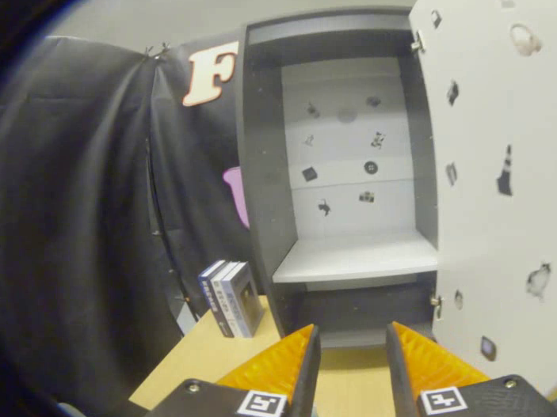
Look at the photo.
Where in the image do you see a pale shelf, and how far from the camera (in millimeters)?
(356, 256), 551 millimeters

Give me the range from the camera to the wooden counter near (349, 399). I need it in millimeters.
415

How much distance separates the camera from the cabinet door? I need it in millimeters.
149

